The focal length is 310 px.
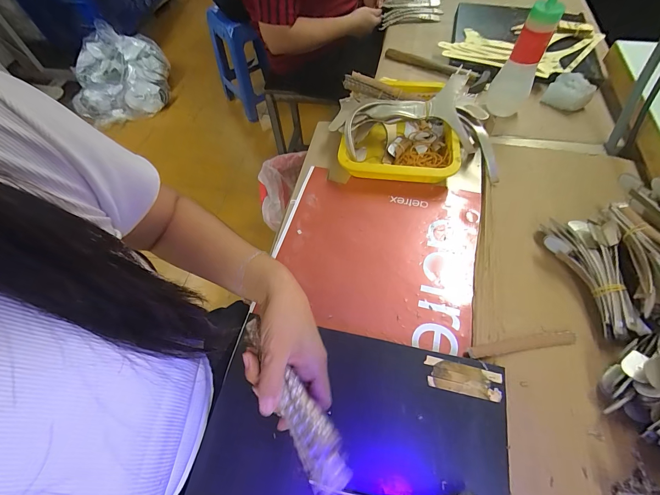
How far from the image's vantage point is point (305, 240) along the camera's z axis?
1.596 ft

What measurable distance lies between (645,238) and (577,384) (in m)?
0.200

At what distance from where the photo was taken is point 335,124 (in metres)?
0.551

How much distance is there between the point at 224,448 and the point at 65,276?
26.7 centimetres

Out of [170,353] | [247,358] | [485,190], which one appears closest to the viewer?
[170,353]

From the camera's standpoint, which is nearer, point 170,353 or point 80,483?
point 80,483

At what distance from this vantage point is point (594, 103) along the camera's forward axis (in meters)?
0.602

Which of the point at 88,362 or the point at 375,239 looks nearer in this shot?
the point at 88,362

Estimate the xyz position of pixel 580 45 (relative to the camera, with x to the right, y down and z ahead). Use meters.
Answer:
(0.553, -0.446, 0.683)

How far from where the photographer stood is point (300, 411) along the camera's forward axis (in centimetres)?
24.7

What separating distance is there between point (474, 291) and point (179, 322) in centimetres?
36.1

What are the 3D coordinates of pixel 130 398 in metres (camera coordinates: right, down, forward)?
(-0.131, 0.099, 0.203)

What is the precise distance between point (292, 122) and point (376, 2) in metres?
0.669

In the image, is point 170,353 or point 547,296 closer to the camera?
point 170,353

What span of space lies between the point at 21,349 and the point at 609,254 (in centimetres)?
57.1

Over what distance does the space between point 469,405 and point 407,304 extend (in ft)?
0.438

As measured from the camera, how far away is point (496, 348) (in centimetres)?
37.6

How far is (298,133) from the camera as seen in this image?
4.908 feet

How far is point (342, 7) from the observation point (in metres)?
0.849

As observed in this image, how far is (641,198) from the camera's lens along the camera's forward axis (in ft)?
1.417

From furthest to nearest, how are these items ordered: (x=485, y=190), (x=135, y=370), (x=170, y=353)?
1. (x=485, y=190)
2. (x=170, y=353)
3. (x=135, y=370)

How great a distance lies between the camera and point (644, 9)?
921 mm

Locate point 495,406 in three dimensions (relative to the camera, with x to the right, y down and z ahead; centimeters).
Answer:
(17.5, 16.9, 32.8)
